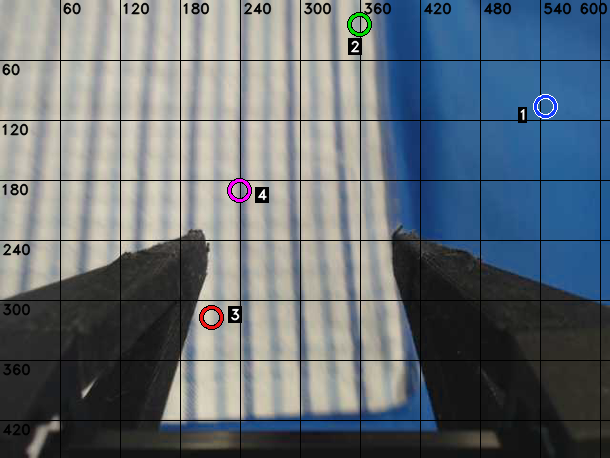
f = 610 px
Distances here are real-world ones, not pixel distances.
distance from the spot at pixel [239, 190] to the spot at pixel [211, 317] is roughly 7.1 cm
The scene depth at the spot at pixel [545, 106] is 36.8 cm.
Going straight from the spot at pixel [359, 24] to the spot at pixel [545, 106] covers 12.4 cm.
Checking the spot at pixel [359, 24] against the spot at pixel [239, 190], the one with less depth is the spot at pixel [239, 190].
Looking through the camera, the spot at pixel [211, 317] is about 29.3 cm away.
